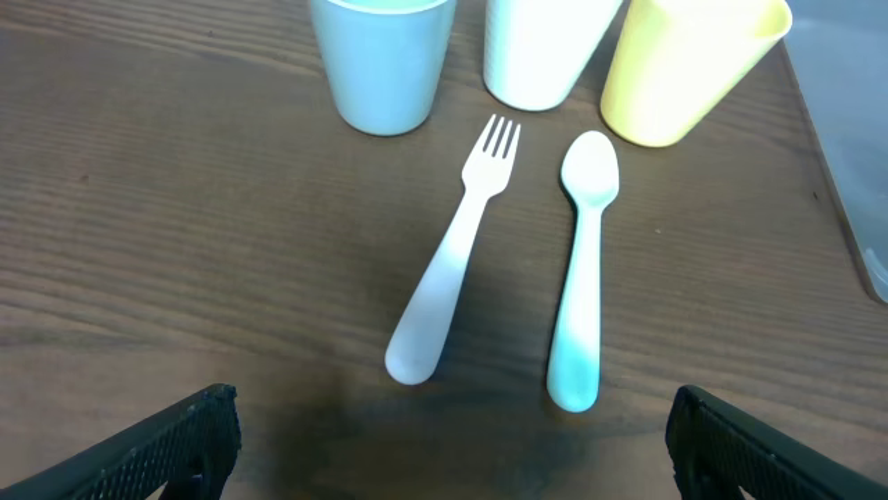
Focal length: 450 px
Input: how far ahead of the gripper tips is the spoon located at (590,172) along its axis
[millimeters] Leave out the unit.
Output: 176
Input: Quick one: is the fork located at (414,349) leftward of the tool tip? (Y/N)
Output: Y.
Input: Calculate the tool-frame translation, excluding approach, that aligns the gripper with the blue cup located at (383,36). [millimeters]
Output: left by 27 / up by 70
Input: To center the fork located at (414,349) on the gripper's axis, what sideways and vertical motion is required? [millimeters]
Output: left by 13 / down by 51
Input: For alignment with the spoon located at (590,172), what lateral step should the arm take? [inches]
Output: right by 3.2
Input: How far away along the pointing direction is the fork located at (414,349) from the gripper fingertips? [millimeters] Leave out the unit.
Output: 85
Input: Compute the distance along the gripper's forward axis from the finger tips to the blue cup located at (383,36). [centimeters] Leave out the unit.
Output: 14.7
